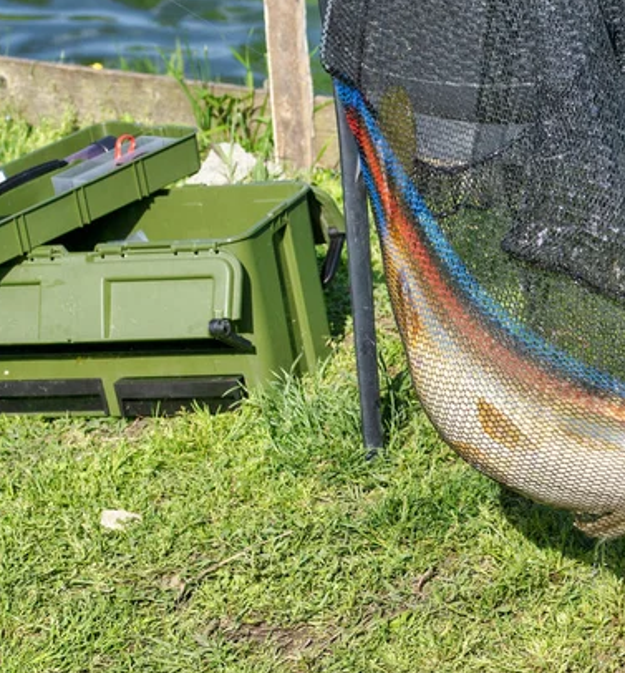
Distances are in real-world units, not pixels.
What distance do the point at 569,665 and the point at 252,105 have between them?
11.7 feet

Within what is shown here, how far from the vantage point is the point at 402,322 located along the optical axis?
9.78 ft

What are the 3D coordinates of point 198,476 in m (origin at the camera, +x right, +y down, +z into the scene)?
(-0.32, 0.39, 4.01)

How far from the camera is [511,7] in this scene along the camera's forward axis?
8.90 ft

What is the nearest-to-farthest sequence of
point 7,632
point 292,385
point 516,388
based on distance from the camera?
point 516,388 → point 7,632 → point 292,385

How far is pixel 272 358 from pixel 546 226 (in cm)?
160

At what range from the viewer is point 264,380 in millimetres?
4265

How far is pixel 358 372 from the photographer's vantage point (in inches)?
152

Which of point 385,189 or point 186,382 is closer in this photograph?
point 385,189

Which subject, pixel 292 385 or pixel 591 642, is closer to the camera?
pixel 591 642

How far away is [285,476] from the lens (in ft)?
12.9

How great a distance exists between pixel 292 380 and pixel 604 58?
1742 mm

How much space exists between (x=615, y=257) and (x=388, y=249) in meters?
0.49

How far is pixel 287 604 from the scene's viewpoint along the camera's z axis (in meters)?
3.48

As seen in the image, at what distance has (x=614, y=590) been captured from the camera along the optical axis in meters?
3.34

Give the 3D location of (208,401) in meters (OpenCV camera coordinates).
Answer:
(-0.31, 0.20, 4.33)

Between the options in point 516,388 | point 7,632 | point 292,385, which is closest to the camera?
point 516,388

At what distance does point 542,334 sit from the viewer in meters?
2.77

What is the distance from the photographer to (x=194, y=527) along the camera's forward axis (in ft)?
12.5

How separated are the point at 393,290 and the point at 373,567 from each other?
850 millimetres

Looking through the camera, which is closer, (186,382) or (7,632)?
(7,632)

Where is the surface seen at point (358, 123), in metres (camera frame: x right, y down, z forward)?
(0.10, -0.45, 3.04)

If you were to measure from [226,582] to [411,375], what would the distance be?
3.06ft
